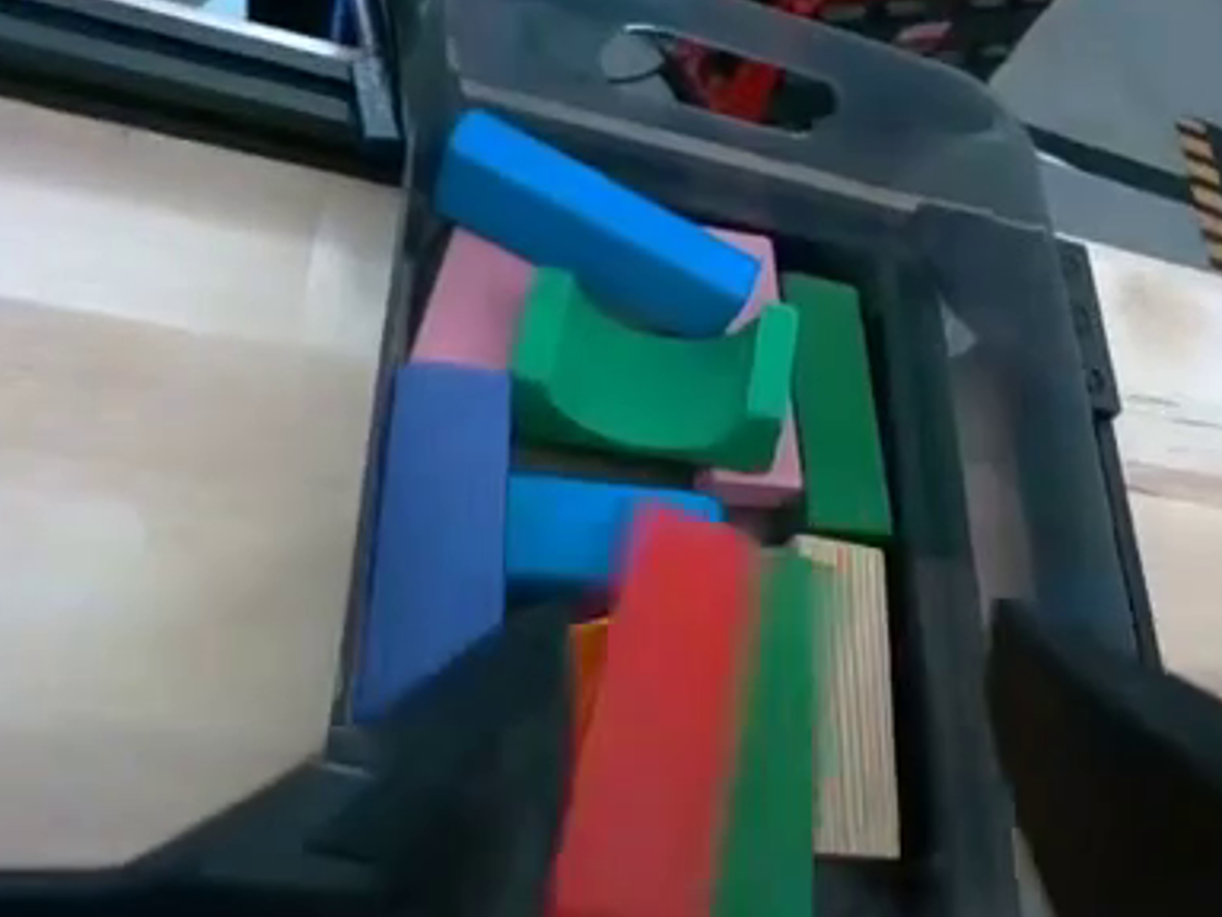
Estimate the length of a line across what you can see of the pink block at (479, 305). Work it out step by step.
Real size ≈ 1.9 cm
Opposite edges: (432, 292), (518, 316)
Size in the image = √((518 − 432)² + (316 − 292)²) = 89 px
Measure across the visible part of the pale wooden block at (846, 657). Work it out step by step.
Real size ≈ 7.1 cm
Opposite edges: (838, 543), (860, 854)
Size in the image = √((860 − 838)² + (854 − 543)²) = 312 px
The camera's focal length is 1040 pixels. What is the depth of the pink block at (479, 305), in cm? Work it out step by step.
Depth = focal length × real size / size in the image = 1040 × 1.9 / 89 = 22.2 cm
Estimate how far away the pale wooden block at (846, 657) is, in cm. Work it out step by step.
Depth = focal length × real size / size in the image = 1040 × 7.1 / 312 = 23.7 cm
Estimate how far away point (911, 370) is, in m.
0.281
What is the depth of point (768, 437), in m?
0.230
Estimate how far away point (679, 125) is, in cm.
23.8
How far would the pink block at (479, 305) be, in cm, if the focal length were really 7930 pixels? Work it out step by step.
Depth = focal length × real size / size in the image = 7930 × 1.9 / 89 = 169.3 cm
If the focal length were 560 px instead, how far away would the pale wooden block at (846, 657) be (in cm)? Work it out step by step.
Depth = focal length × real size / size in the image = 560 × 7.1 / 312 = 12.7 cm
